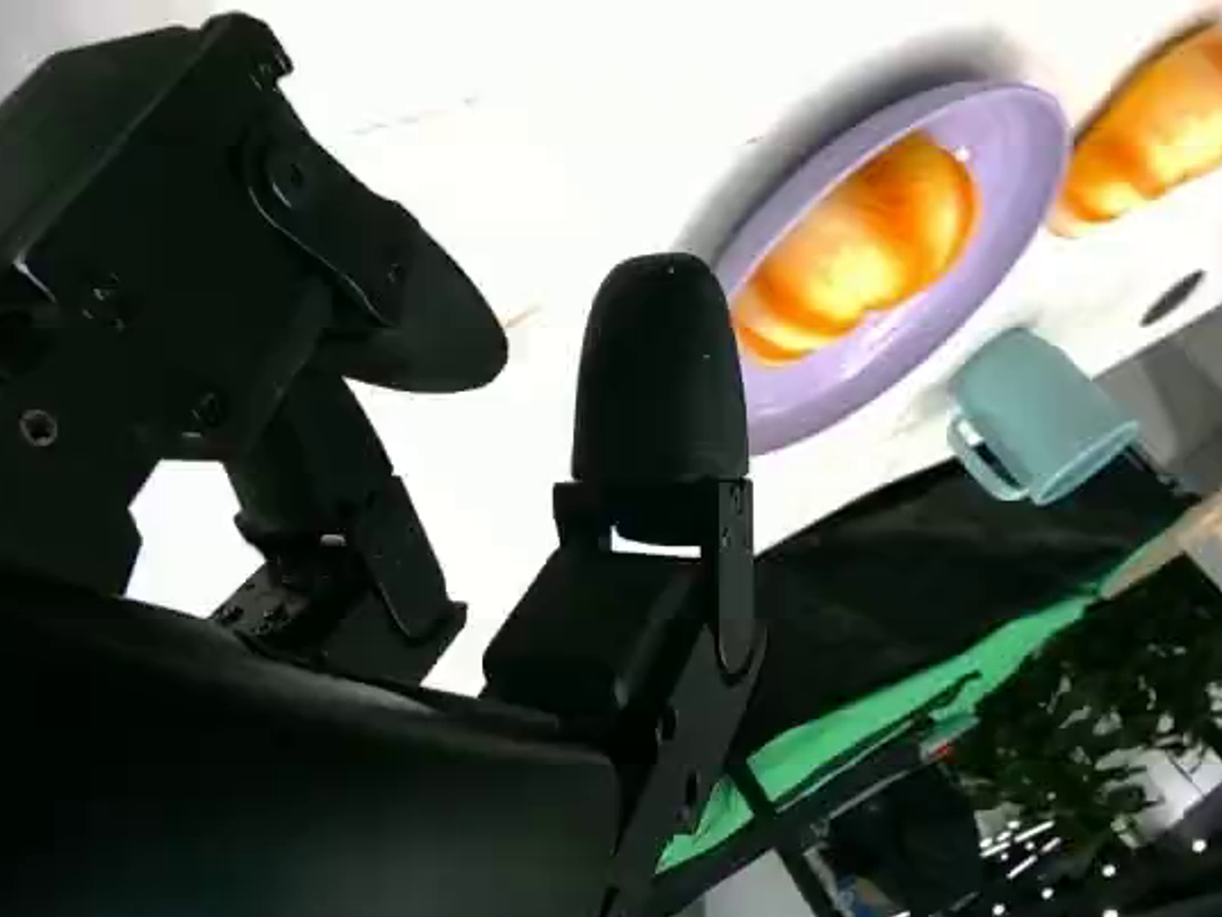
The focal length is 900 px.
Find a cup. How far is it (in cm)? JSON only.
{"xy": [1025, 399], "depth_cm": 55.4}
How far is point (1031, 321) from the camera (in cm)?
57.6
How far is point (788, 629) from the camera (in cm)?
100.1
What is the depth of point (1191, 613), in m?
3.661
